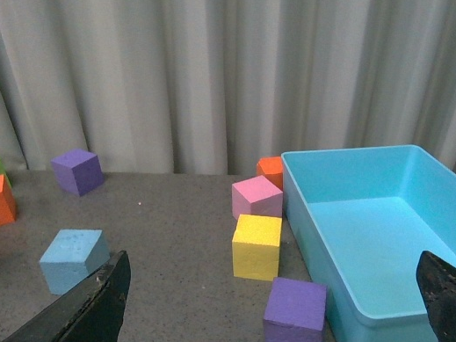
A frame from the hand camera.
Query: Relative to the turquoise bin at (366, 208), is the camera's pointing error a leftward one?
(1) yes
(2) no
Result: (1)
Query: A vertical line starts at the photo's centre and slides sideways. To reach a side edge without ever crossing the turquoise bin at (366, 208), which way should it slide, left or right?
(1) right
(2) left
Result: (2)
